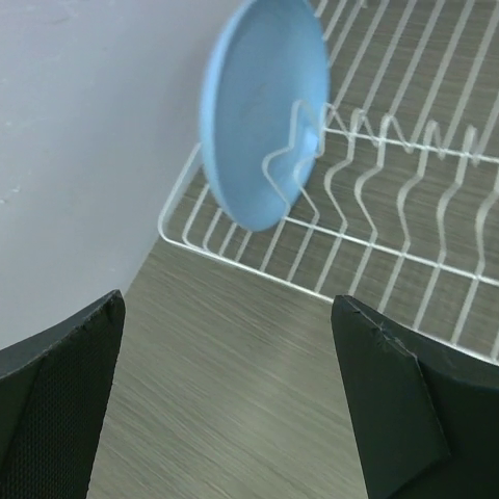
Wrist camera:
Would turning the camera to the left make the dish rack at x=430, y=215 drift toward the edge of the frame?
Yes.
Going by the picture, should the dish rack at x=430, y=215 be shifted left or right to make it less off-centre?
Left.
